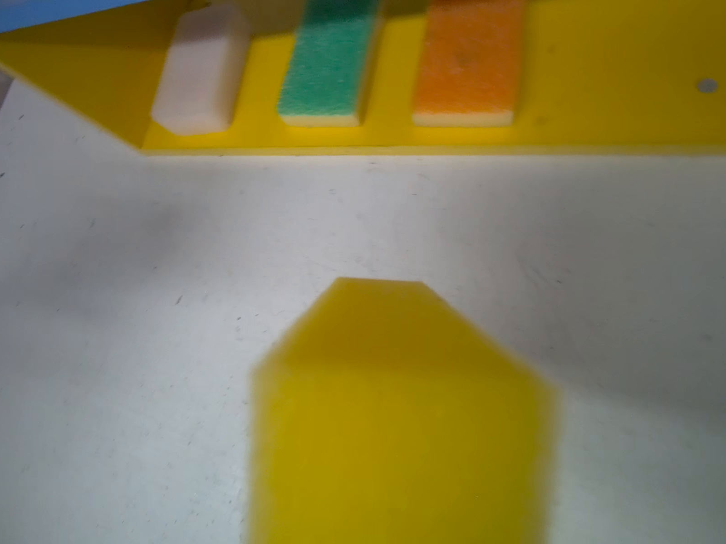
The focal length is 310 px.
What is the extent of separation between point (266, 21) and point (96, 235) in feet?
0.89

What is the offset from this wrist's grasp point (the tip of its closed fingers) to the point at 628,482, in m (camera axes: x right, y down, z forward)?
(0.139, 0.055, 0.064)

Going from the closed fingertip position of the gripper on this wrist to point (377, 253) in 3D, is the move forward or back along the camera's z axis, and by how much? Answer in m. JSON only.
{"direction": "forward", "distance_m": 0.135}

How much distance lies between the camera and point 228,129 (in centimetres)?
28.8

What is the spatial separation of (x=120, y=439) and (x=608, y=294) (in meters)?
0.38

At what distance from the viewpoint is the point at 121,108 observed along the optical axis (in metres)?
0.30

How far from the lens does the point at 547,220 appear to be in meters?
0.20

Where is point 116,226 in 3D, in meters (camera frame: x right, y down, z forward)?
(-0.256, -0.045, 0.326)

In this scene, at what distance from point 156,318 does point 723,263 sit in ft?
1.34

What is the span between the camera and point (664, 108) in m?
0.18

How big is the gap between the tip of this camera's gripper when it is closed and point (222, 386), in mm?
193

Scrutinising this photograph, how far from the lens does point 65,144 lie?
0.39m

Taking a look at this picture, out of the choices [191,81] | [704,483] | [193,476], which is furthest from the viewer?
[191,81]

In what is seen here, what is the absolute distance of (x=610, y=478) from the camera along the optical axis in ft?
0.53

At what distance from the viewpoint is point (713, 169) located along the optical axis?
17.5cm

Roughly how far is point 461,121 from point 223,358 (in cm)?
24.7

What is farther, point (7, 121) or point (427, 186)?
point (7, 121)

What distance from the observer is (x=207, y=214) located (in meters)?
0.29

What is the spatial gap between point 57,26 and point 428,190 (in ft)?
1.06

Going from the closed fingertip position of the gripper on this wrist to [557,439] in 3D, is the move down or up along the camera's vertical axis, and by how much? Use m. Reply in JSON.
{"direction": "down", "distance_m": 0.040}

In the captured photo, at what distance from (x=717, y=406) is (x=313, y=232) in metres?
0.26

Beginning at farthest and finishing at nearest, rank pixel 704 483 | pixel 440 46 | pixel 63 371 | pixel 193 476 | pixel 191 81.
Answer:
1. pixel 63 371
2. pixel 191 81
3. pixel 193 476
4. pixel 440 46
5. pixel 704 483

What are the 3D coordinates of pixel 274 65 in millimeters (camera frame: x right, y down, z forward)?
(-82, -181, 287)

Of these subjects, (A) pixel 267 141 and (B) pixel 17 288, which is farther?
(B) pixel 17 288

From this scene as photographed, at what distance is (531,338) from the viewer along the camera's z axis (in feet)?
0.61

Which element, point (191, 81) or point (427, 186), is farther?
point (191, 81)

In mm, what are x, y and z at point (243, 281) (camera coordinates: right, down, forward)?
(-100, 7, 262)
